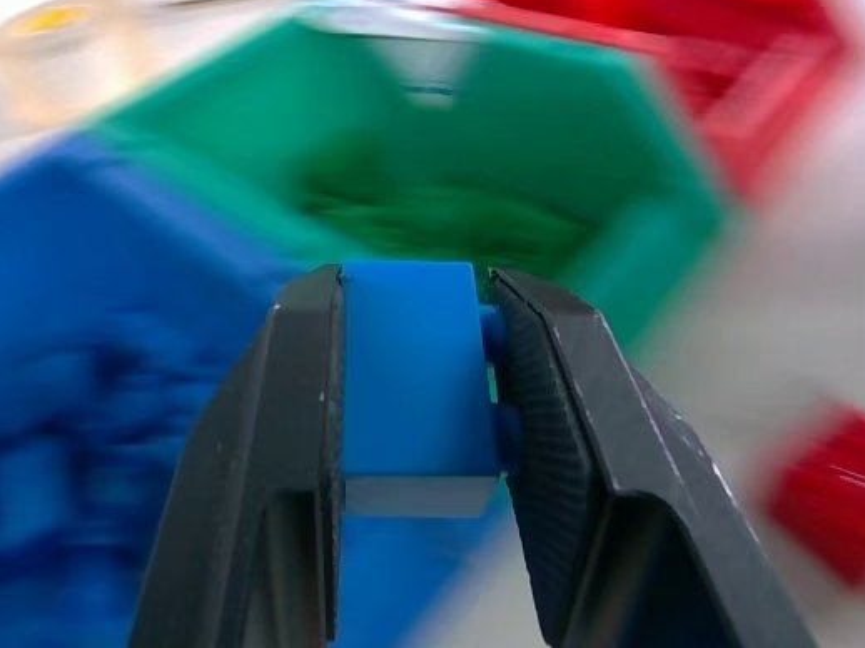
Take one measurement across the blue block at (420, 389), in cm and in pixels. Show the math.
True size ≈ 3.5 cm
Endpoints: (420, 263), (420, 515)
Apparent size = 515 − 263 = 252 px
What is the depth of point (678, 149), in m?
0.204
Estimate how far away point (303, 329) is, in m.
0.076
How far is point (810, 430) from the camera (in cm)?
18.1
